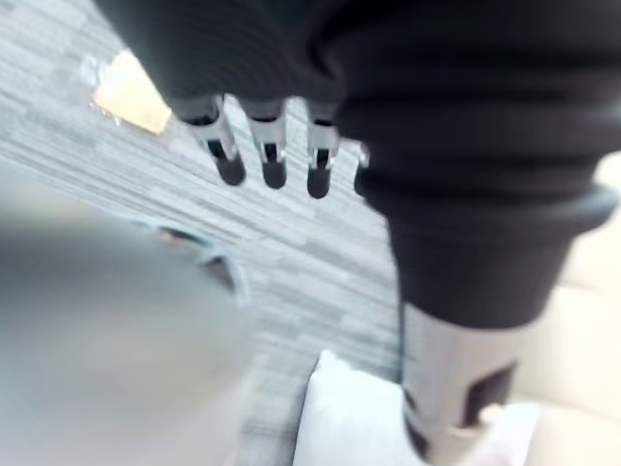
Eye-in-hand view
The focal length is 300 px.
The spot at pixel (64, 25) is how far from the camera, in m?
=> Around 0.49 m.
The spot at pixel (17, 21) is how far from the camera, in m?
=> Around 0.47 m.
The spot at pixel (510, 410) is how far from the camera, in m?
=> Around 0.41 m.
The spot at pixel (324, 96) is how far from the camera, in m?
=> Around 0.08 m.
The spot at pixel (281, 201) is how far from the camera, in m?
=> Around 0.63 m.
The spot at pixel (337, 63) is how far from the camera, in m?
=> Around 0.06 m.
